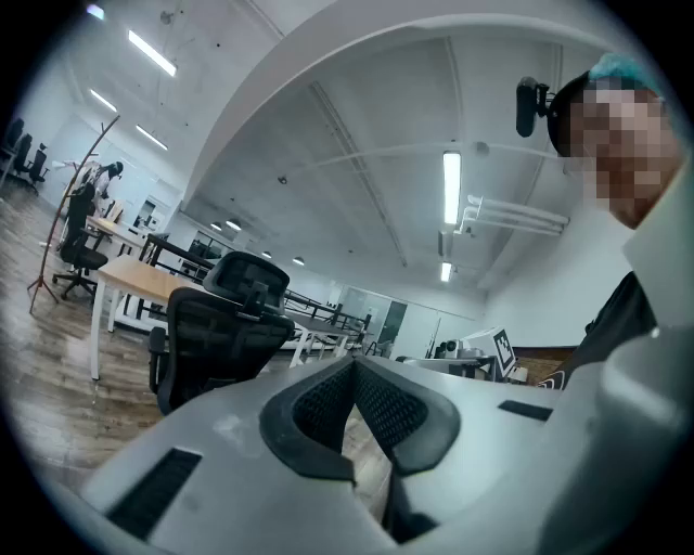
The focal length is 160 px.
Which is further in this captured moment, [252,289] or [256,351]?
[256,351]

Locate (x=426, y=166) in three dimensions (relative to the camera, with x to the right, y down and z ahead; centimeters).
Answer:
(113.6, -164.2, 203.8)

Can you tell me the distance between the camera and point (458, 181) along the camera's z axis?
1.486 m

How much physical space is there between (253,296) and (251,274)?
0.298 ft

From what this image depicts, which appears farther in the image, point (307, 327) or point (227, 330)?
point (307, 327)

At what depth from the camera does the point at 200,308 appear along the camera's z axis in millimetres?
430

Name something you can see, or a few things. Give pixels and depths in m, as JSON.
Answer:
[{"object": "chair", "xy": [218, 331], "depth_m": 0.499}]

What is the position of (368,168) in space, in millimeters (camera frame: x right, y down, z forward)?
(306, -1843, 2487)

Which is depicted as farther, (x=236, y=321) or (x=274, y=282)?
(x=274, y=282)

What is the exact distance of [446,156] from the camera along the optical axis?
4.263 feet

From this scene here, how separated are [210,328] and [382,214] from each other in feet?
11.493

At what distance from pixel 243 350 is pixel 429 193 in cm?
317.1

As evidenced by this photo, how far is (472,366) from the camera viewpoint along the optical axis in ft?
0.594

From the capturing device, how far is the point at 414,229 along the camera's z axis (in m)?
3.626

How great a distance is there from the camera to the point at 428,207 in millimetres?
2807

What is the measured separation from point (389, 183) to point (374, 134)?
0.954 metres

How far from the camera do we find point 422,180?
231.8 cm

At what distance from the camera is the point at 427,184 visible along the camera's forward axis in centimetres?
234.7
